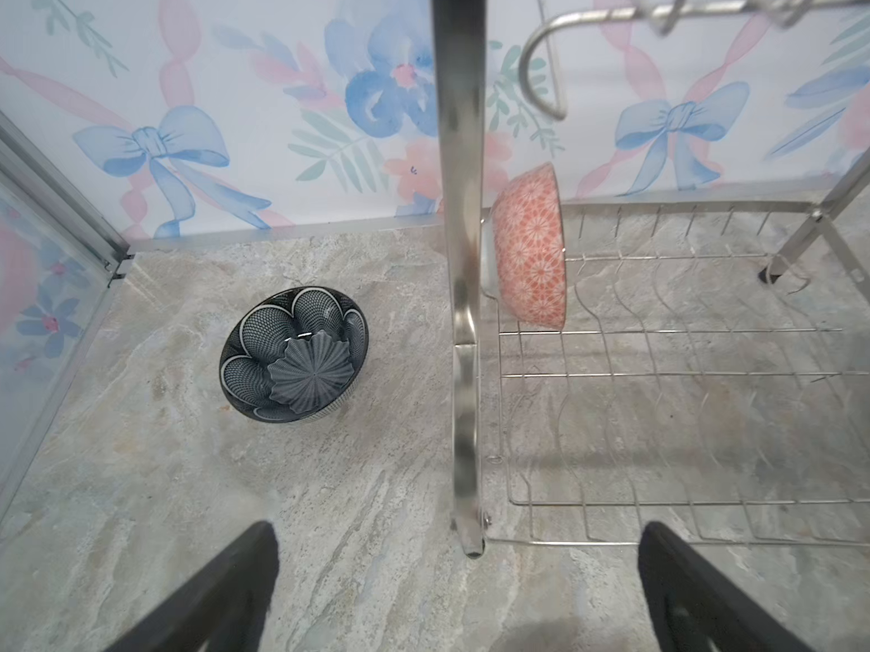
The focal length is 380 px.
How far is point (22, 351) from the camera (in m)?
0.381
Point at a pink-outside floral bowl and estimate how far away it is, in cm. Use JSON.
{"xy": [528, 229], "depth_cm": 24.0}
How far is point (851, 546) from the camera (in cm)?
26.2
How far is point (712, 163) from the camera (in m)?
0.474
